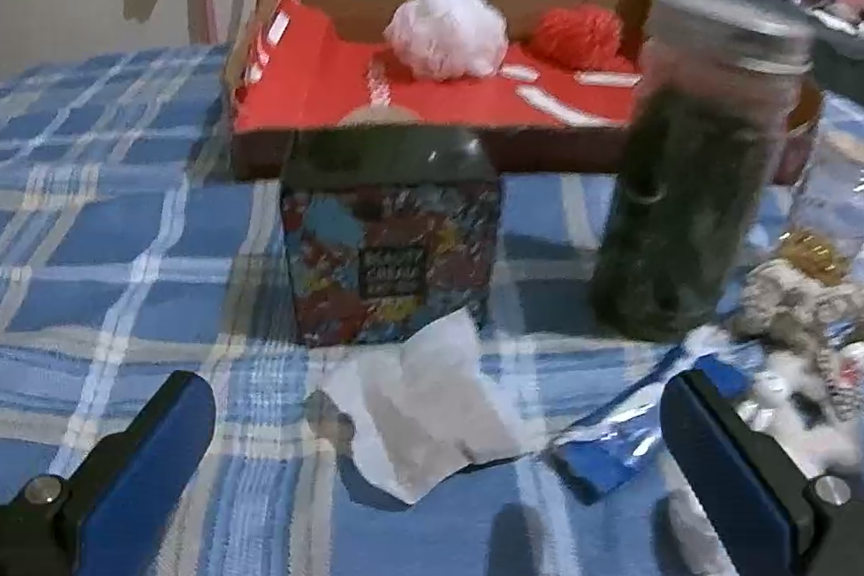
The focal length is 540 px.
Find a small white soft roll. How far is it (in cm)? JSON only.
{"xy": [446, 31], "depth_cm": 37.6}
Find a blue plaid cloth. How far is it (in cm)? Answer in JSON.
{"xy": [64, 246], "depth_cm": 21.6}
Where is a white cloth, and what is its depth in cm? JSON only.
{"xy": [422, 406], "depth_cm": 15.4}
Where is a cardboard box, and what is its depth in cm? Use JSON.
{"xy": [304, 63], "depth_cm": 36.1}
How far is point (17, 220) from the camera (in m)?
0.23
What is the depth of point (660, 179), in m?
0.17
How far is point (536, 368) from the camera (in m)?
0.18
